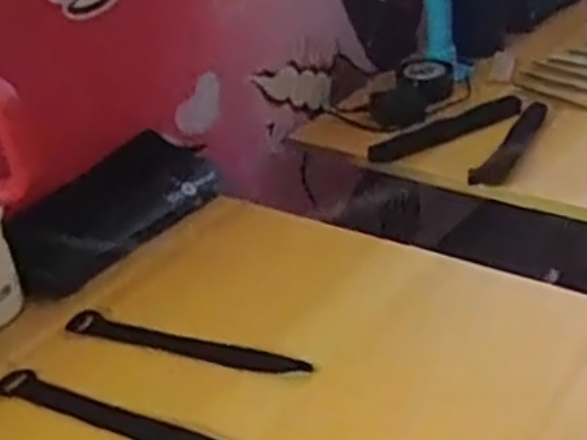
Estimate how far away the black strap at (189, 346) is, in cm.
61.9
